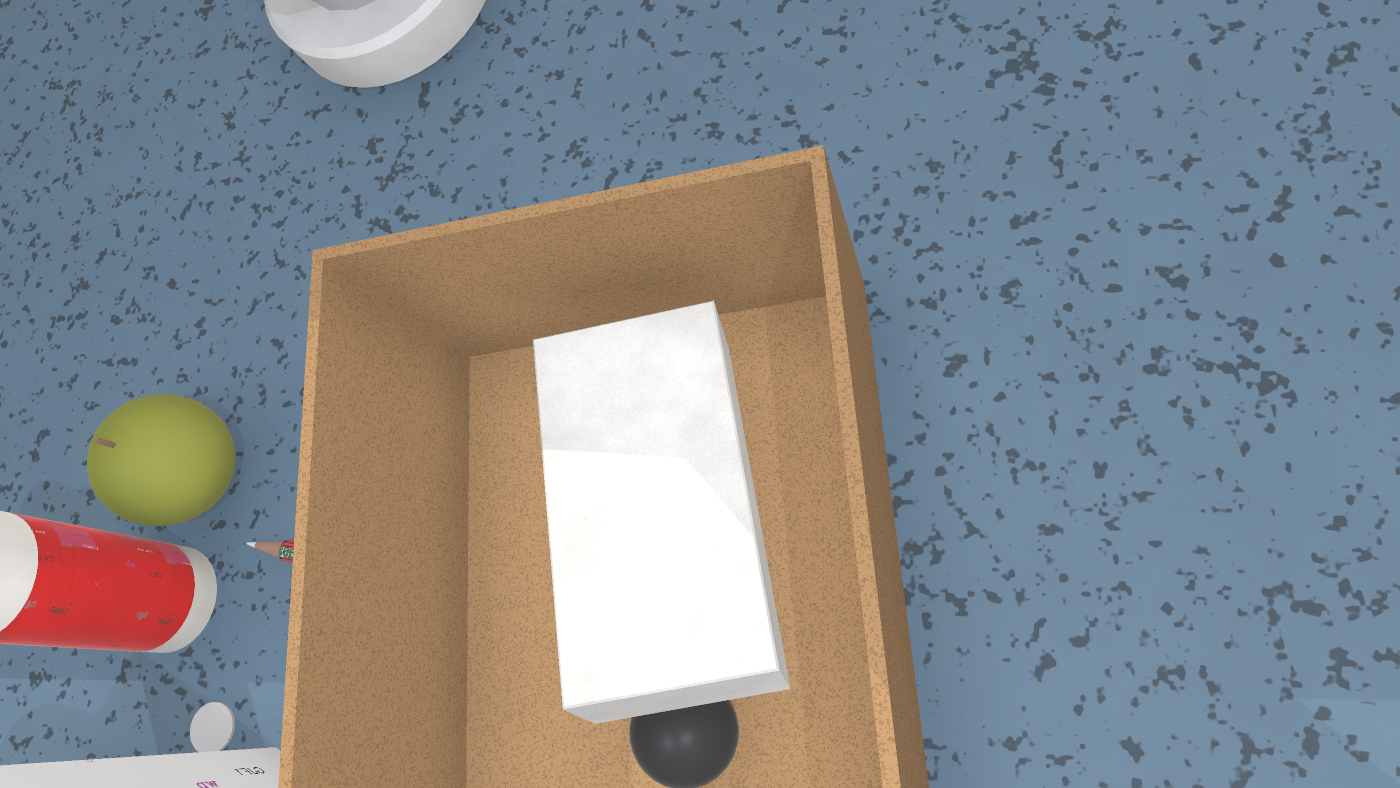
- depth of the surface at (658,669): 13 inches
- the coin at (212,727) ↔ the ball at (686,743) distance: 10 inches
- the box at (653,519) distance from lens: 14 inches
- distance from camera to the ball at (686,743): 14 inches
